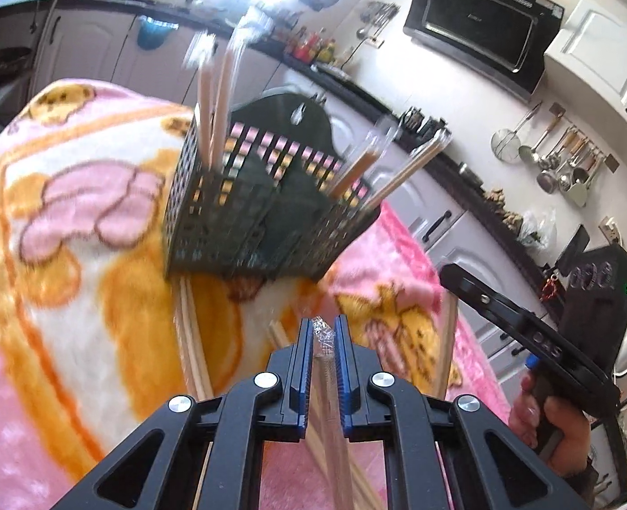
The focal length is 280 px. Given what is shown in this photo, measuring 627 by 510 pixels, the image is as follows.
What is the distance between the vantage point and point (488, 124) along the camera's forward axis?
3.436 feet

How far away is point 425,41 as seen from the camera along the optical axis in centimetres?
114.6

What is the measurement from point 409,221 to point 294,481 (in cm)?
81.0

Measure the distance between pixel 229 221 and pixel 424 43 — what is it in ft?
5.780

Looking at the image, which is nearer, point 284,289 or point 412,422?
point 412,422

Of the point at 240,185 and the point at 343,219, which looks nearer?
the point at 240,185

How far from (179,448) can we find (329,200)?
0.200m

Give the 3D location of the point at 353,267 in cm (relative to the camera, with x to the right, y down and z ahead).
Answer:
(5.5, 1.6, 37.2)

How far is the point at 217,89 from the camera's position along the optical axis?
112 mm

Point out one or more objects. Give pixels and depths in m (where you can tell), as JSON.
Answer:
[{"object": "black wall-mounted oven", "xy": [480, 26]}, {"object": "dark perforated utensil basket", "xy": [248, 219], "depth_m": 0.201}]

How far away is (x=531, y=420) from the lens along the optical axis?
0.121 meters

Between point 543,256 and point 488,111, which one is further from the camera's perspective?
point 488,111

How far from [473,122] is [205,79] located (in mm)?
1443

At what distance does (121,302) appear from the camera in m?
0.167

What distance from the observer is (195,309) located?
0.201m

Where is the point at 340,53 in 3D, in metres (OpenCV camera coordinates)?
(0.172, -1.359, 1.488)

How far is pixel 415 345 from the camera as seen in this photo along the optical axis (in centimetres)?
33.3

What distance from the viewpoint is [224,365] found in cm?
18.4
